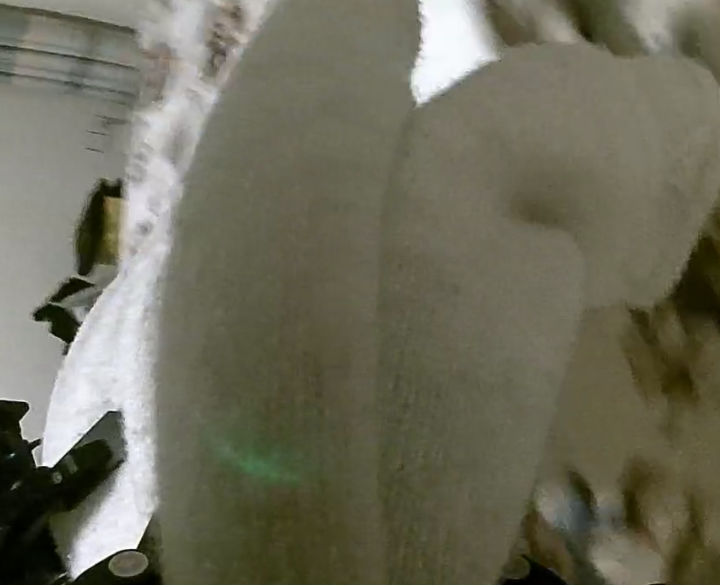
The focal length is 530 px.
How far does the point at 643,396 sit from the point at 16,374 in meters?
2.03

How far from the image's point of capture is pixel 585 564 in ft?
0.96

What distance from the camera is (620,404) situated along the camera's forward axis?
0.29m

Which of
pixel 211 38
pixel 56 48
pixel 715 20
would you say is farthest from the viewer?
pixel 56 48

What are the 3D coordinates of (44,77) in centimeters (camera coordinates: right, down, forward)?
(-122.2, -88.2, 169.3)

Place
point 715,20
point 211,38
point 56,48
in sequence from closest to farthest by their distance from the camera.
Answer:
1. point 715,20
2. point 211,38
3. point 56,48

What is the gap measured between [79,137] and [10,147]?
0.30 metres

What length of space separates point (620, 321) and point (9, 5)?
211.1 cm

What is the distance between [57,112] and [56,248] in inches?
22.93

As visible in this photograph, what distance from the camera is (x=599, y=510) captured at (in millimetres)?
293

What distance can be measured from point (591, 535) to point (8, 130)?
2219 mm

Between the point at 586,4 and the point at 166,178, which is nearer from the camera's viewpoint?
the point at 586,4

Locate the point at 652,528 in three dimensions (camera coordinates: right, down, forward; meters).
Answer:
(0.184, 0.140, 0.265)

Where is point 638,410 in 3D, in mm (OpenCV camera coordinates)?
(172, 69, 286)

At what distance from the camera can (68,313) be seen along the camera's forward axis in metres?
1.52

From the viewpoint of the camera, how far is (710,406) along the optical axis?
252 millimetres

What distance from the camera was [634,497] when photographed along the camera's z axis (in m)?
0.28

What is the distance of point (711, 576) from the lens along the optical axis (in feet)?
0.76

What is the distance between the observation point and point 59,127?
1835 mm

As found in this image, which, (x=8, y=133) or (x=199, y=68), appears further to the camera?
(x=8, y=133)

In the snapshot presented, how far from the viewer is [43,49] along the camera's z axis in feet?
5.02

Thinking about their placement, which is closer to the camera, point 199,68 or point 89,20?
point 199,68

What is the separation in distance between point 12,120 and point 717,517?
230.5cm
